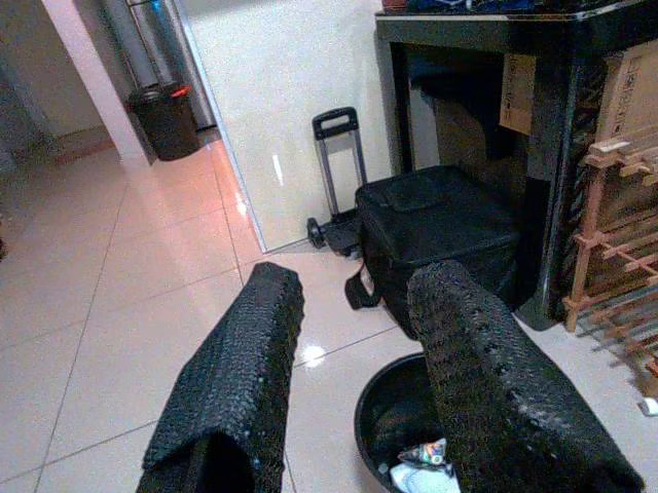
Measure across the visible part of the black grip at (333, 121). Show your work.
True span: about 13.8 cm
Opposite edges: (314, 128), (356, 115)
Span in pixels = sqrt((356 - 314)^2 + (128 - 115)^2) = 44 px
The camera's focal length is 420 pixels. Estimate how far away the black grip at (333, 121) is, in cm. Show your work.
Distance = focal length * true span / span in pixels = 420 * 13.8 / 44 = 131.7 cm
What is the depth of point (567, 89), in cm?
68.7
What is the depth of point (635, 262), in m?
0.737
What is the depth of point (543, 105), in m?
0.737
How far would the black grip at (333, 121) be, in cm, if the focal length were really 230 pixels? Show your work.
Distance = focal length * true span / span in pixels = 230 * 13.8 / 44 = 72.1 cm
